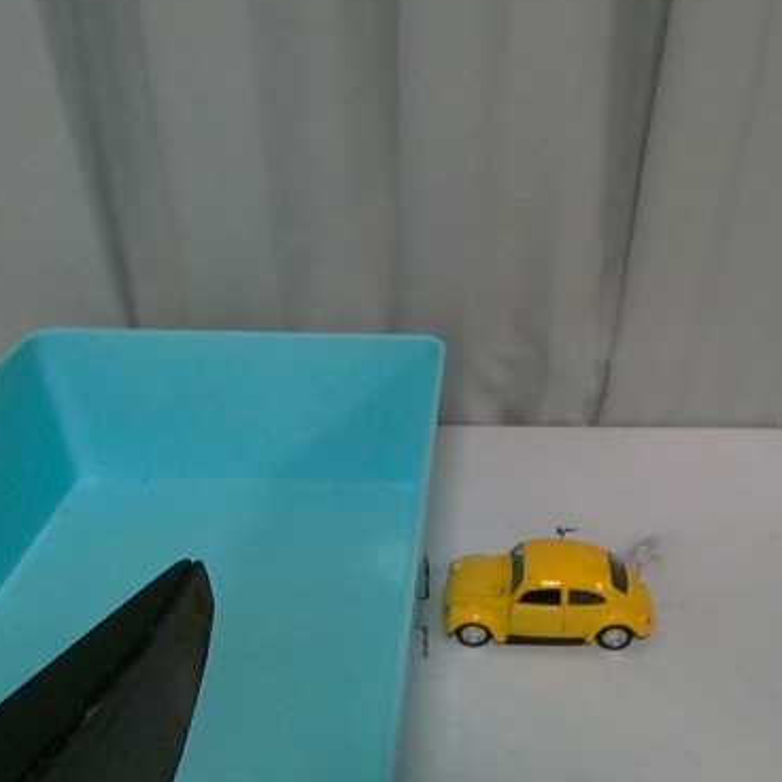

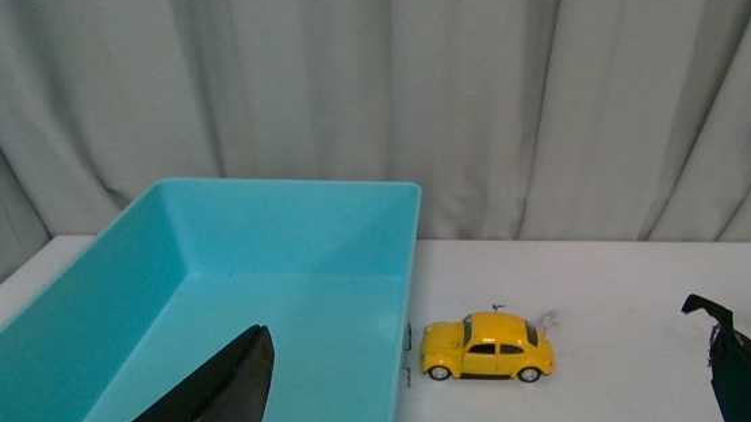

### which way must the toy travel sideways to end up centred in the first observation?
Left.

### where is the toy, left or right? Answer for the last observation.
Right.

